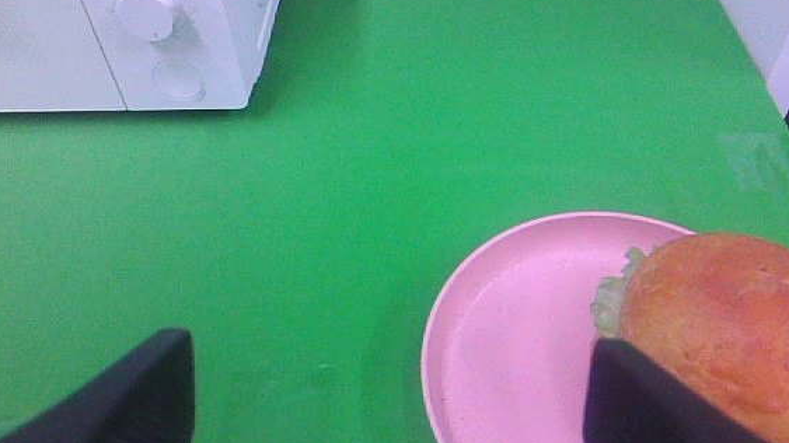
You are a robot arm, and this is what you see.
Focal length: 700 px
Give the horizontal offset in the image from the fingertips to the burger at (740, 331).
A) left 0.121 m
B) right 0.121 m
B
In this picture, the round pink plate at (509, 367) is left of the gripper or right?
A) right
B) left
A
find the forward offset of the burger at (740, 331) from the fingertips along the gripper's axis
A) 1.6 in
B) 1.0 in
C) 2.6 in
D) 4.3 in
D
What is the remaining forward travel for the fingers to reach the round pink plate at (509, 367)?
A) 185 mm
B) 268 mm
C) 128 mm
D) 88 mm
A
